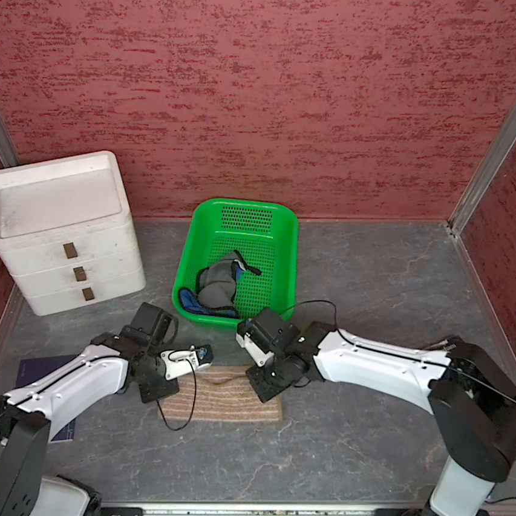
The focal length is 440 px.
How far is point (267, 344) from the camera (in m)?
0.725
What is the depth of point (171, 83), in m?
0.950
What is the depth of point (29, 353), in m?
0.976
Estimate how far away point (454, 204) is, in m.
1.230
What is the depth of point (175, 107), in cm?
99.6
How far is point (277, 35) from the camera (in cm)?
86.9
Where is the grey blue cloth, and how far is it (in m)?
(216, 284), 1.007 m
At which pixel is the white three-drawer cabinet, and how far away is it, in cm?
(64, 227), 88.0 cm
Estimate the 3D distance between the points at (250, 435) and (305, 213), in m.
0.650
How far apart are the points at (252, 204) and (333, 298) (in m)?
0.319
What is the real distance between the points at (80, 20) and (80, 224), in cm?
39.6
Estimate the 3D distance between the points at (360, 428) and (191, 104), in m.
0.778
